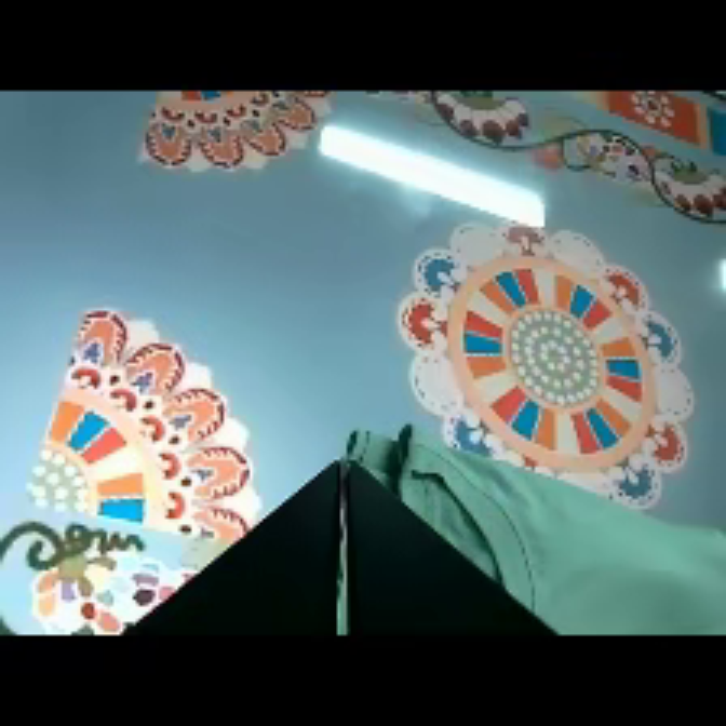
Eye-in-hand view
Prompt: How much distance separates the camera from the spot at pixel (x=173, y=170) (cm)? No need to be exact.
Response: 67 centimetres, roughly.

Prompt: Camera-wise, the spot at pixel (x=439, y=400) or the spot at pixel (x=474, y=128), which is closer?
Response: The spot at pixel (x=439, y=400), by the look of it.

Prompt: I need the actual distance from the spot at pixel (x=491, y=367) to the spot at pixel (x=439, y=400), not the on-screen one. Answer in cm. No need to be exact.
Response: That's roughly 6 centimetres.

Prompt: Check whether the distance from the camera to the spot at pixel (x=306, y=422) is below 100 centimetres. (Y/N)
Response: Y

Prompt: Estimate the distance between the camera and the spot at pixel (x=549, y=254). Answer in cm. No need to be exact.
Response: It's roughly 76 centimetres from the lens.

